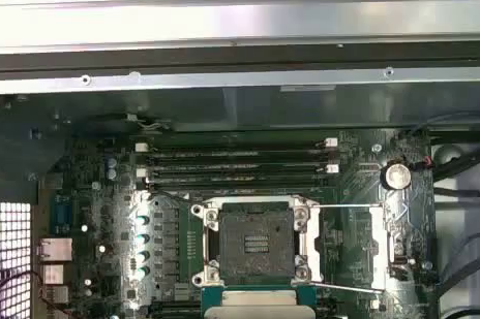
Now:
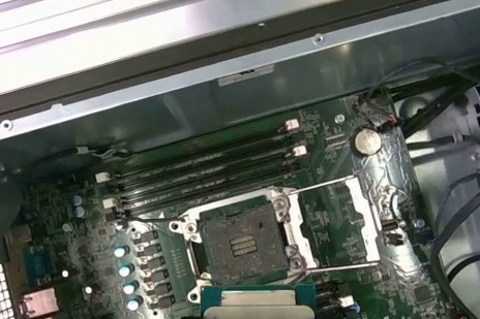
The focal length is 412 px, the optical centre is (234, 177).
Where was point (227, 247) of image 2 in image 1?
[240, 241]
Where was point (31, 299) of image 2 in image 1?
[49, 244]
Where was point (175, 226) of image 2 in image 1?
[197, 210]
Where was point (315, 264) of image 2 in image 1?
[319, 278]
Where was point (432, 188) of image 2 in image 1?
[448, 235]
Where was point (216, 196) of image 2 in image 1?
[242, 192]
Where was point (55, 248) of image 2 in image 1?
[80, 202]
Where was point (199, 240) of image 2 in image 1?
[216, 228]
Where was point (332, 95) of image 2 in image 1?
[375, 124]
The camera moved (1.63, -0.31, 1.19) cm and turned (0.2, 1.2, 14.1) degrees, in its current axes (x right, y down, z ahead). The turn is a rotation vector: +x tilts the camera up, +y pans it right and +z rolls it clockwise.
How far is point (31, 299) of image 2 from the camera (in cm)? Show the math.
Same point in image 1: (49, 244)
Lens distortion: small
Without the rotation = (49, 244) rotated by (-0.2, -1.2, -14.1) degrees = (61, 291)
Parallax in x = 61 - 31 = 30 px
Pixels from centre = 61 - 234 = -173 px
Depth = (focal length * move right - pixels from centre * move ahead) / parallax = (412 * 1.63 - (-173) * 1.19) / 30 = (671.56 - (-205.87)) / 30 = 877.43 / 30 = 29.2 cm
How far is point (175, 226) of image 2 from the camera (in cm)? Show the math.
Same point in image 1: (197, 210)
Lens distortion: small
Without the rotation = (197, 210) rotated by (-0.2, -1.2, -14.1) degrees = (198, 221)
Parallax in x = 198 - 175 = 23 px
Pixels from centre = 198 - 234 = -36 px
Depth = (focal length * move right - pixels from centre * move ahead) / parallax = (412 * 1.63 - (-36) * 1.19) / 23 = (671.56 - (-42.84)) / 23 = 714.4 / 23 = 31.1 cm
